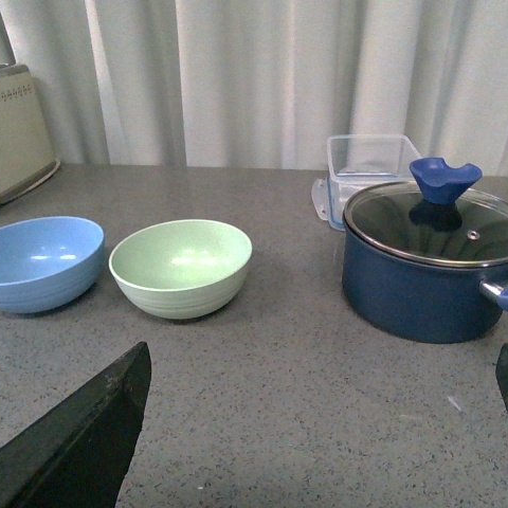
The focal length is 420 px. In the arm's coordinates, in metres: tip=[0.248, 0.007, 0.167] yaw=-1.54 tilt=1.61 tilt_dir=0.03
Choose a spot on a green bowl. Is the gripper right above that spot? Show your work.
Green bowl: pixel (178, 269)
Where the gripper would land: below the image
Error right in the image: about -0.125 m
Error up in the image: about 0.322 m
Image right, in the arm's axes = (cos(yaw), sin(yaw)) = (cos(-1.54), sin(-1.54)) = (0.031, -1.000)
Image up, in the arm's axes = (-sin(yaw), cos(yaw)) = (1.000, 0.031)
Move = error right * image right + error up * image up = -0.125 * (0.031, -1.000) + 0.322 * (1.000, 0.031) = (0.318, 0.135) m
Goal = tip + move = (0.248, 0.007) + (0.318, 0.135) = (0.566, 0.142) m
Length of the move = sqrt(0.318^2 + 0.135^2) = 0.345 m
Lined up (within 0.02 m)? 0.345 >= 0.02, so no
